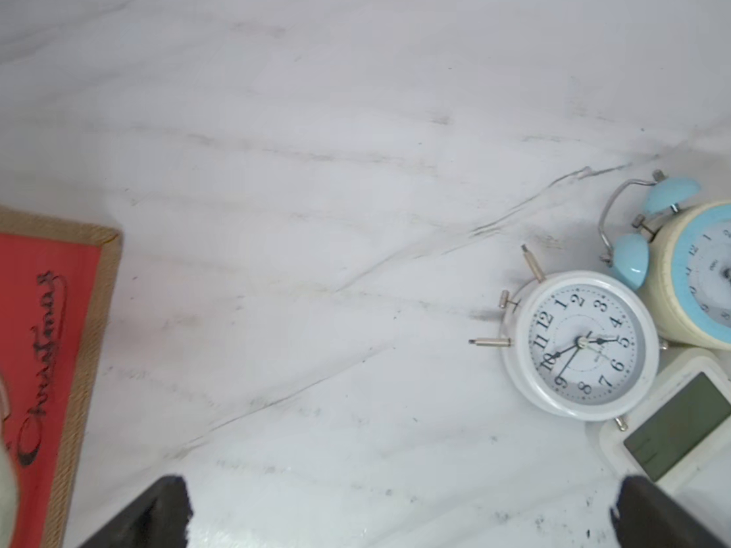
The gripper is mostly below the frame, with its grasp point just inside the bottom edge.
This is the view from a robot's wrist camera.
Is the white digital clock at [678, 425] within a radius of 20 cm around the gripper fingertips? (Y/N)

N

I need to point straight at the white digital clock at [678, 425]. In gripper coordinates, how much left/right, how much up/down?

right 16.9 cm, down 12.0 cm

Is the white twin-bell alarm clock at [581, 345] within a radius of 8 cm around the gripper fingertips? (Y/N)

N

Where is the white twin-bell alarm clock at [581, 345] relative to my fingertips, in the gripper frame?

right 10.7 cm, down 7.6 cm, forward 15.2 cm

